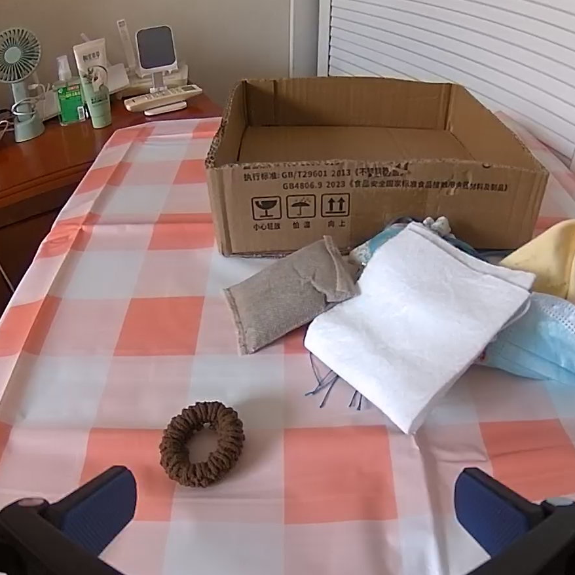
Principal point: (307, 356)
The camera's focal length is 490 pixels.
Question: In the camera's frame, with x right, y down, z forward, what is the (x, y, z) position of the brown scrunchie in cm?
Answer: (-5.0, 4.7, 25.5)

Question: In the camera's frame, with x right, y down, z forward, what is the (x, y, z) position of the blue face mask in cm?
Answer: (15.9, -0.6, 26.3)

Question: Could you estimate the x, y, z coordinates of the small green fan relative to the camera? I'd like them in cm, and the axes are x right, y down, z forward.
Answer: (-48.9, -49.2, 64.2)

